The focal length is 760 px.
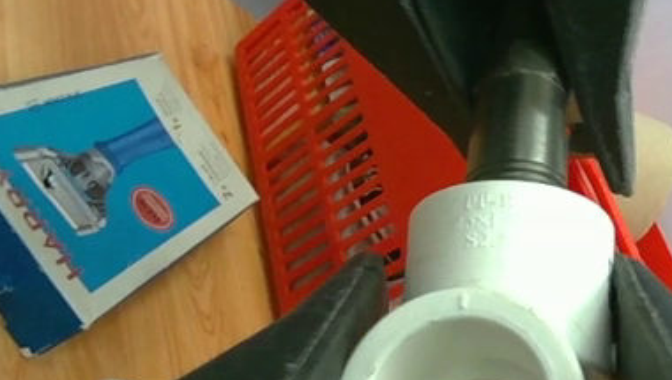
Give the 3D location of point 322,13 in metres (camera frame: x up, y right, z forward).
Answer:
(0.034, -0.002, 0.150)

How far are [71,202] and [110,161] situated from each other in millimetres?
45

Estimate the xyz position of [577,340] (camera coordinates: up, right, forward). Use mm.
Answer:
(-23, 37, 112)

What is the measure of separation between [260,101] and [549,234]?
0.506m

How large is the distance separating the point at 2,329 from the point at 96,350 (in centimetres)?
4.8

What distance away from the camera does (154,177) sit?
1.472 feet

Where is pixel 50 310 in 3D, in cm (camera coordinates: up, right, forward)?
(-5.1, -11.8, 35.3)

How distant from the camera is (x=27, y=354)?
14.21 inches

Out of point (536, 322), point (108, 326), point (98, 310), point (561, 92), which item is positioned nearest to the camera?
point (536, 322)

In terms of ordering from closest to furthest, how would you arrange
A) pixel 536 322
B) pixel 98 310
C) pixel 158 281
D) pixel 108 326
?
pixel 536 322, pixel 98 310, pixel 108 326, pixel 158 281

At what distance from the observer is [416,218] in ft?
0.429

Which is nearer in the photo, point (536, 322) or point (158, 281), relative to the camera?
point (536, 322)

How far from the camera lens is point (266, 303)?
53.0 cm

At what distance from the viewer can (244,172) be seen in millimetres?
593

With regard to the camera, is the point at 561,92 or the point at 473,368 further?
the point at 561,92

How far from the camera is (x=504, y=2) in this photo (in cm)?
15.9

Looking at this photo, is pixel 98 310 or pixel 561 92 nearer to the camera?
pixel 561 92

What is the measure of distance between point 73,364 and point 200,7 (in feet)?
1.198

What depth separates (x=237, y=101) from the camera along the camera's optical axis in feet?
2.091

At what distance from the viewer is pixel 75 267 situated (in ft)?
1.199

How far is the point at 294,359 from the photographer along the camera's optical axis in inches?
3.88

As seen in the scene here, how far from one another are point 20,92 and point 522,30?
12.00 inches
